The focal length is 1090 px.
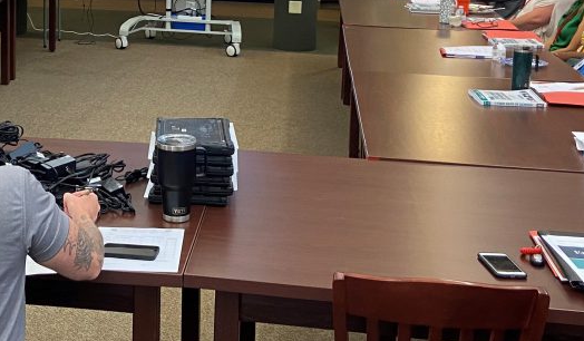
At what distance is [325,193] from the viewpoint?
9.16 ft

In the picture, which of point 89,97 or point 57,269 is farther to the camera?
point 89,97

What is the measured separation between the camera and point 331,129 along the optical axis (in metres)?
6.90

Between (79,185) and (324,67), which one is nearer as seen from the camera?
(79,185)

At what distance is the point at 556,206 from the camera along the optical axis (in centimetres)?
277

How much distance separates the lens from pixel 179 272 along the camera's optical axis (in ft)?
7.15

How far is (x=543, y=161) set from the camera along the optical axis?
325 cm

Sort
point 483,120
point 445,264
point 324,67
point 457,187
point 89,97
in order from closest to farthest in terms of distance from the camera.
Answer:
point 445,264 → point 457,187 → point 483,120 → point 89,97 → point 324,67

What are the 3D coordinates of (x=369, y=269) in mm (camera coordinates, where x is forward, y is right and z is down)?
(2259, 155, 200)

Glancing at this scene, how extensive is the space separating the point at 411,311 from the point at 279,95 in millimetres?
6033

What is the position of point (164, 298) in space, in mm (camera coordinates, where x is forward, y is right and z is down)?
(4027, -473, 472)

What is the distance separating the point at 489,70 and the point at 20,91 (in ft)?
12.6

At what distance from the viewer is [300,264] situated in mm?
2263

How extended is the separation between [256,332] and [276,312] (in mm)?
1527

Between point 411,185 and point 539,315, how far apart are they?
3.13ft

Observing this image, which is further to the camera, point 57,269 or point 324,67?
point 324,67

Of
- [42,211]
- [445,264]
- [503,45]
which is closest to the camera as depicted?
[42,211]

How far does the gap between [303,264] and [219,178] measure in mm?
430

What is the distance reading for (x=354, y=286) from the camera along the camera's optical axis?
6.43 ft

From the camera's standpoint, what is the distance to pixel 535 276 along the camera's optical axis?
227 centimetres

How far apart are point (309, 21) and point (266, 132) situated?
3572 millimetres

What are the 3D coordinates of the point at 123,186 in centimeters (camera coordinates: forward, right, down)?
(265, -41, 4)

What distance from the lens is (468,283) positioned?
197cm
